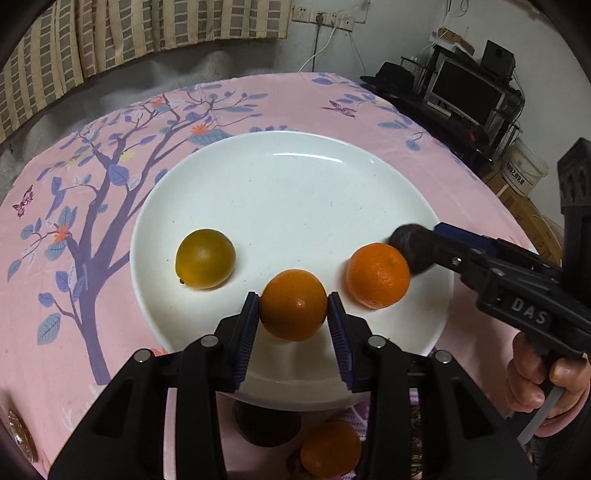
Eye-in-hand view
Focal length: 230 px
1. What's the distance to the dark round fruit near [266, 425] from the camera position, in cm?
approximately 9.1 cm
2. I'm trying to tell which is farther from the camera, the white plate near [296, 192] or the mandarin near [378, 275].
the white plate
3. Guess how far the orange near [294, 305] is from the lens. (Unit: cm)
approximately 10.4 cm
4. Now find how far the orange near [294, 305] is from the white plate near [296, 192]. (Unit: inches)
approximately 5.4 in
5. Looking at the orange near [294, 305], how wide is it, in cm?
approximately 3.4 cm
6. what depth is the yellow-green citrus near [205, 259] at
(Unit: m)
approximately 0.130 m
